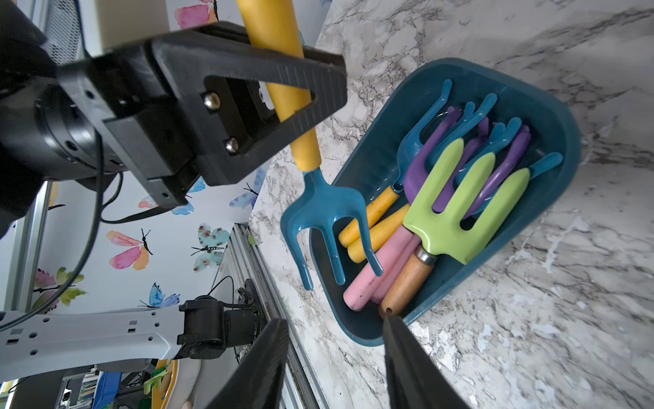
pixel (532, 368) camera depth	17.3 centimeters
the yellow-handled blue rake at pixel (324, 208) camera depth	15.3 centimeters
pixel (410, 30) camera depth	32.2 centimeters
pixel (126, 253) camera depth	58.0 centimeters
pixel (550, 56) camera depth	19.9 centimeters
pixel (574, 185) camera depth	17.4 centimeters
